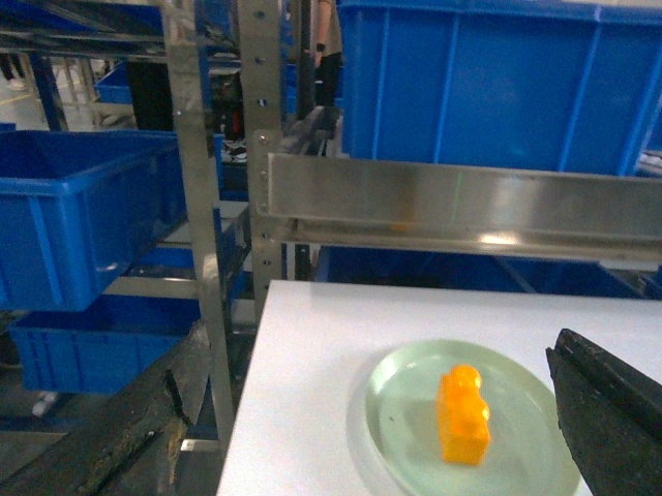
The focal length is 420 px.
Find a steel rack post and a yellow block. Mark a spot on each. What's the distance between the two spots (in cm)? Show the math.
Steel rack post: pixel (198, 207), depth ~ 59.0 cm
Yellow block: pixel (462, 414), depth ~ 32.0 cm
Offset in the image plane ~ 35.2 cm
Depth offset = 59.0 - 32.0 = 27.0 cm
Total distance = sqrt(offset in the image plane**2 + depth offset**2) = sqrt(35.2**2 + 27.0**2) = 44.4 cm
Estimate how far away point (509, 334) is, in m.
0.48
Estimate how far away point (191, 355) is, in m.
0.09
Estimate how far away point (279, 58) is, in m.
0.50
